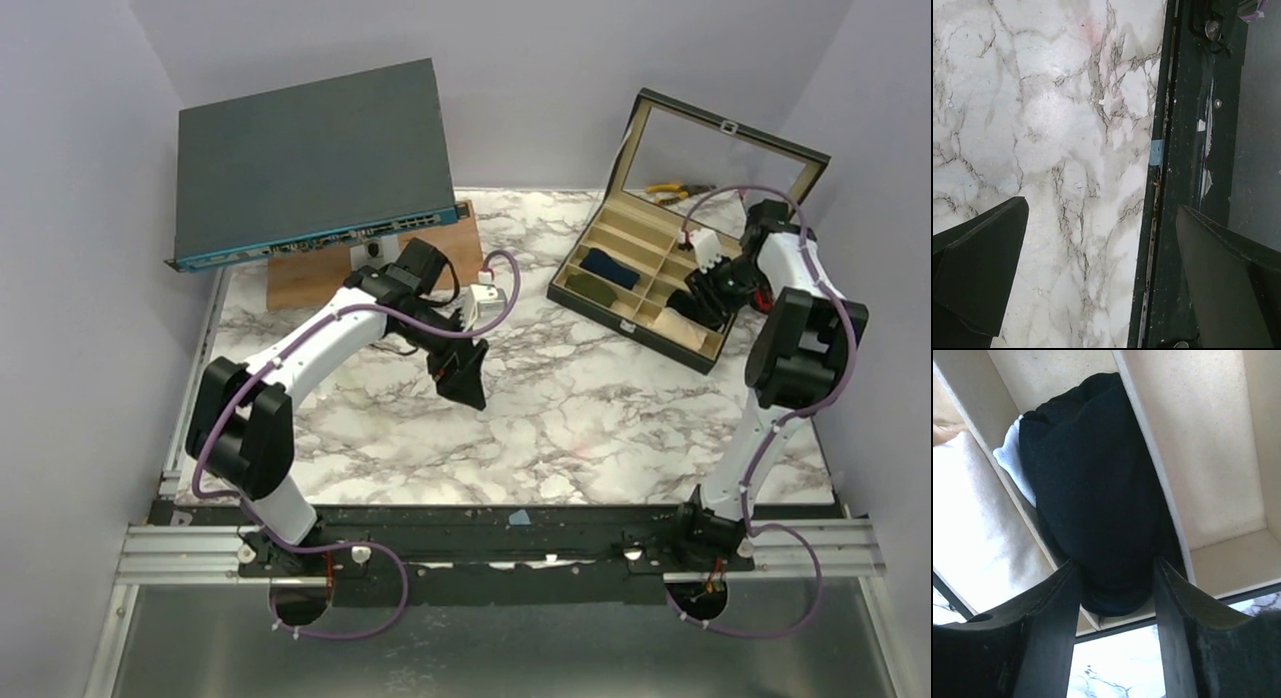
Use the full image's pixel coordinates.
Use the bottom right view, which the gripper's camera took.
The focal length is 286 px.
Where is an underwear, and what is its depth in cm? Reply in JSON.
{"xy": [1092, 487], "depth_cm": 11.1}
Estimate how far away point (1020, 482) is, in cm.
11.7
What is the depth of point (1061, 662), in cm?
10.4
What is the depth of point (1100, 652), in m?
0.25
